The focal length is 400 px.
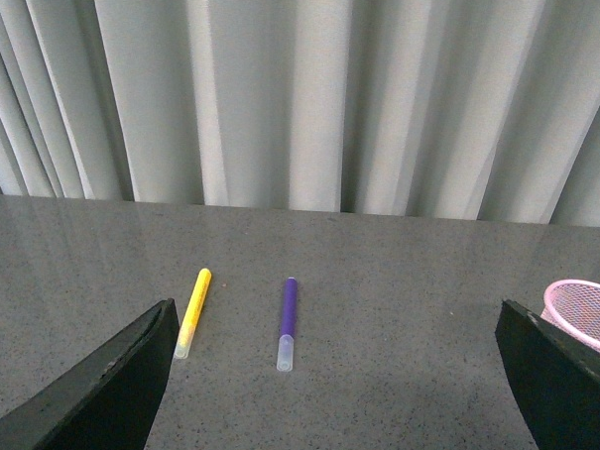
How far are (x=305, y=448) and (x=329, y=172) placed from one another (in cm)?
42.4

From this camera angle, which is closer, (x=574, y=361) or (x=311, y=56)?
(x=574, y=361)

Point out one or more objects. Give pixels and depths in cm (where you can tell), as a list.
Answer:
- clear cap (286, 353)
- yellow marker (193, 311): 43.2 cm

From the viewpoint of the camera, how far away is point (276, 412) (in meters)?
0.344

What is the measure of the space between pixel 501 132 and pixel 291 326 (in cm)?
43.5

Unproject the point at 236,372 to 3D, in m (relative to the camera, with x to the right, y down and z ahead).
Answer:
(-0.062, 0.143, 0.380)

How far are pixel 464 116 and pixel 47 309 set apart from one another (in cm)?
62.1

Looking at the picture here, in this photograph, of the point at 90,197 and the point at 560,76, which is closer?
the point at 560,76

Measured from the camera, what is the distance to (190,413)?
0.340m

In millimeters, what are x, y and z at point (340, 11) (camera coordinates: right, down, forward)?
(53, -279, 520)

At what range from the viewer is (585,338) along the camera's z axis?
308 mm

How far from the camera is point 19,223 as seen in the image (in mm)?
607

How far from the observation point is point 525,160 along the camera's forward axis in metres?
0.652

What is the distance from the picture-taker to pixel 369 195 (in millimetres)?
669

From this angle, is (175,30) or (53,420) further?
(175,30)

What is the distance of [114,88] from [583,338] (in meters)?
0.610

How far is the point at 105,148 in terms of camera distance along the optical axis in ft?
2.145

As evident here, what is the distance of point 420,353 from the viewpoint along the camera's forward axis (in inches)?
16.29
